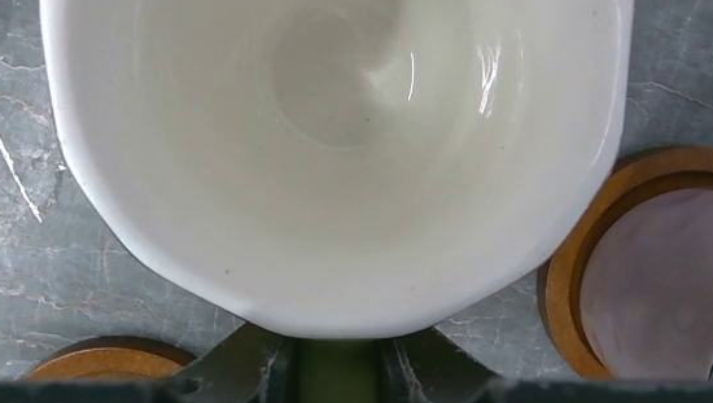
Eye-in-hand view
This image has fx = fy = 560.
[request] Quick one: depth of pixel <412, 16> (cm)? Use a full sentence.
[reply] In this image, the depth of pixel <412, 16> is roughly 11.7 cm.
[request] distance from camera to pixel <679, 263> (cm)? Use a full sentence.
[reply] Pixel <679, 263> lies at roughly 17.0 cm from the camera.
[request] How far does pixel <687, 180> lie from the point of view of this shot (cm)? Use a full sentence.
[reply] Pixel <687, 180> sits 22.0 cm from the camera.
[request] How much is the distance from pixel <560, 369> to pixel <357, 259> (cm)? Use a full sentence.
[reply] Measured in 3D, the distance from pixel <560, 369> to pixel <357, 259> is 18.2 cm.
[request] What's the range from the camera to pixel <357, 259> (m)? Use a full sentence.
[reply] Seen from the camera, pixel <357, 259> lies at a depth of 0.096 m.
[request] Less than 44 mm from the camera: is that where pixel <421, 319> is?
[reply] no
